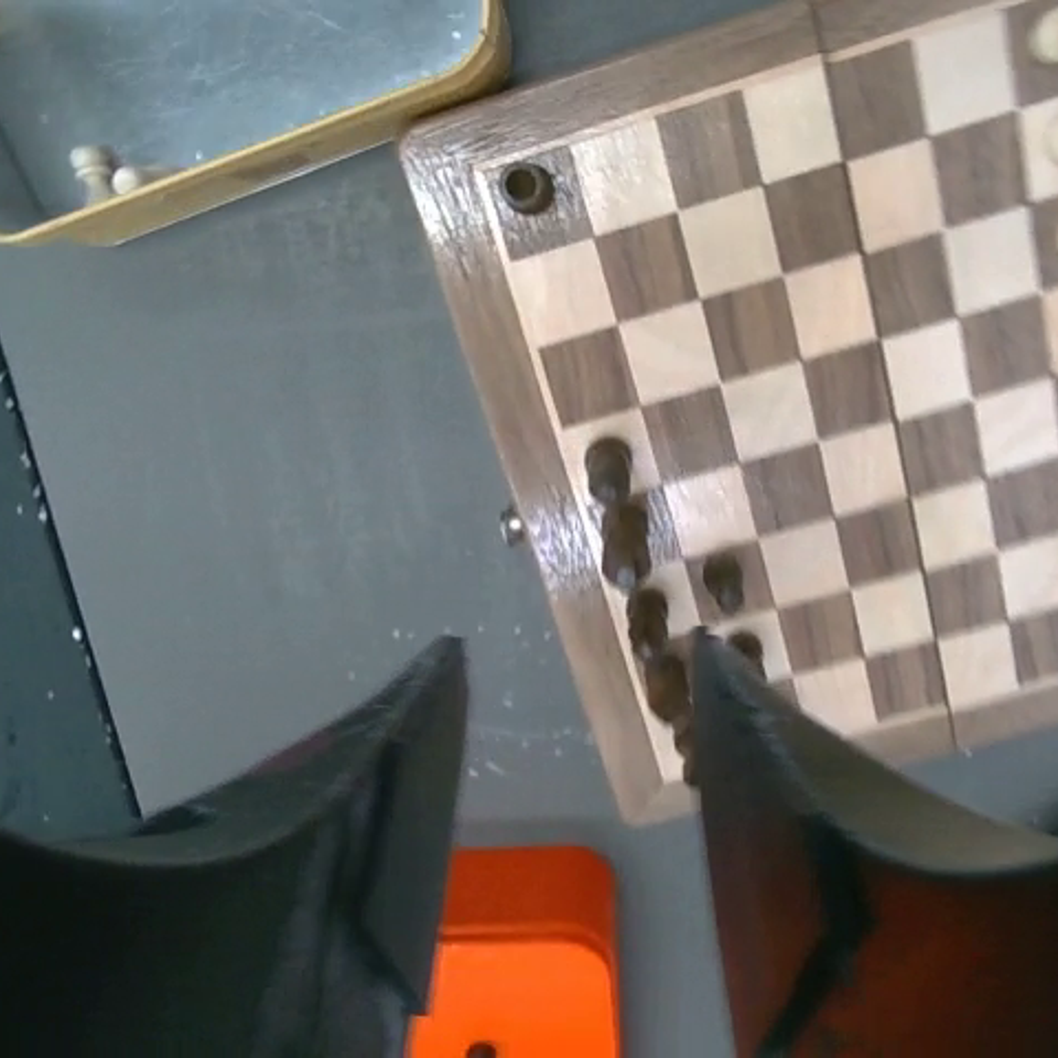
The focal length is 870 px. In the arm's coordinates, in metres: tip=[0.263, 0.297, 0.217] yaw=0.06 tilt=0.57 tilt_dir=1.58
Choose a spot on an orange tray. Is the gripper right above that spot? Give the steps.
Orange tray: at (521, 1003)
Where the gripper would land: (570, 444)
Offset right in the picture ≈ -0.023 m
Offset up in the picture ≈ -0.291 m
Picture right, in the arm's axes = (cos(yaw), sin(yaw)) = (cos(0.06), sin(0.06)) = (0.998, 0.060)
Picture up, in the arm's axes = (-sin(yaw), cos(yaw)) = (-0.060, 0.998)
Move = offset right × picture right + offset up × picture up = -0.023 × (0.998, 0.060) + (-0.291) × (-0.060, 0.998) = (-0.005, -0.292) m
Goal = tip + move = (0.263, 0.297) + (-0.005, -0.292) = (0.258, 0.005) m
Distance to move = √((-0.005)² + (-0.292)²) = 0.292 m
Lined up (within 0.02 m)? 0.292 ≥ 0.02, so no
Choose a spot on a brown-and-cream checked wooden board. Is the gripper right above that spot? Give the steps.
Brown-and-cream checked wooden board: at (790, 281)
Where the gripper would land: (570, 444)
Offset right in the picture ≈ 0.077 m
Offset up in the picture ≈ 0.060 m
Picture right, in the arm's axes = (cos(yaw), sin(yaw)) = (cos(0.06), sin(0.06)) = (0.998, 0.060)
Picture up, in the arm's axes = (-sin(yaw), cos(yaw)) = (-0.060, 0.998)
Move = offset right × picture right + offset up × picture up = 0.077 × (0.998, 0.060) + 0.060 × (-0.060, 0.998) = (0.073, 0.065) m
Goal = tip + move = (0.263, 0.297) + (0.073, 0.065) = (0.336, 0.362) m
Distance to move = √(0.073² + 0.065²) = 0.098 m
Lined up (within 0.02 m)? 0.098 ≥ 0.02, so no
